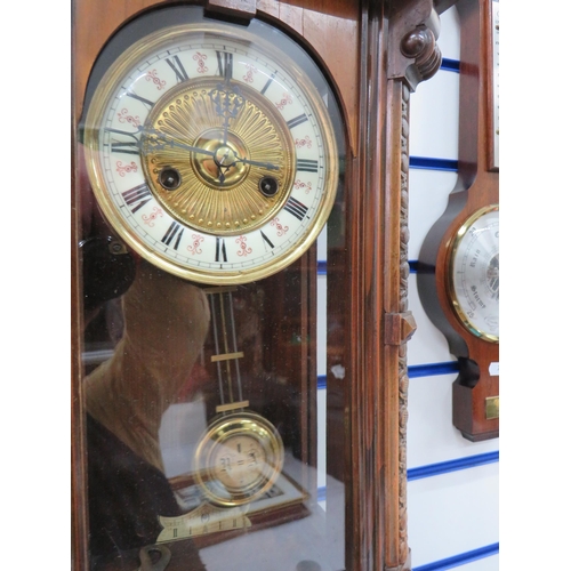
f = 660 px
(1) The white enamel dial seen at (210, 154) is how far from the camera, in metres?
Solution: around 0.470 m
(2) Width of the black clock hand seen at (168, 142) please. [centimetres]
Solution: around 1.0 cm
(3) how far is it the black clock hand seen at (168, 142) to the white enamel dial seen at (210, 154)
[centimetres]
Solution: around 3.1 cm
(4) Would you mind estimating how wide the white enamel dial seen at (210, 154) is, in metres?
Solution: around 0.175 m
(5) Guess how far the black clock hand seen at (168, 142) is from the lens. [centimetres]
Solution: around 46.0 cm
